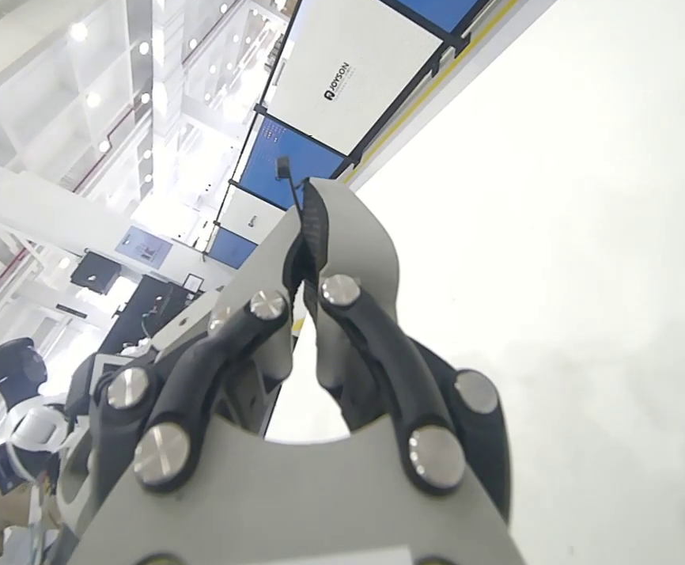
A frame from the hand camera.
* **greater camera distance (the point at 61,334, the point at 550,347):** The point at 61,334.
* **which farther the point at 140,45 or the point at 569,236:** The point at 140,45.
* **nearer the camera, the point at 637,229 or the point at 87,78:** The point at 637,229.
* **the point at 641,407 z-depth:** 17.7 cm.
